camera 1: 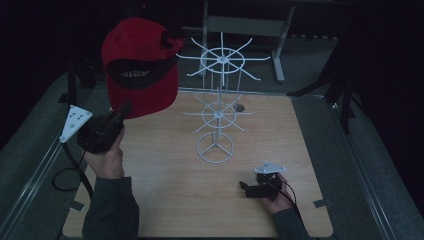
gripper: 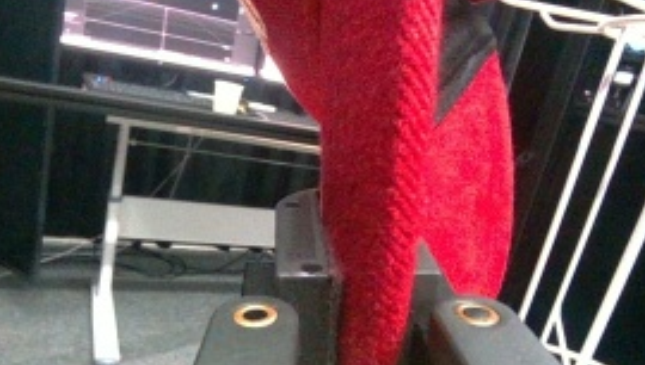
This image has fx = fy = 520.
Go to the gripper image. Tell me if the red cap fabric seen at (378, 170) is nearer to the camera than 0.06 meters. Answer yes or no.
No.
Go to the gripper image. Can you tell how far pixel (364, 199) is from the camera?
0.08 meters.
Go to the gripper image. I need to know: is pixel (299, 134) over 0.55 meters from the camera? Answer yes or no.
Yes.
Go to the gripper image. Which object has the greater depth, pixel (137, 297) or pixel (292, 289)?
Pixel (137, 297).
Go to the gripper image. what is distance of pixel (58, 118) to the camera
1.74 meters.
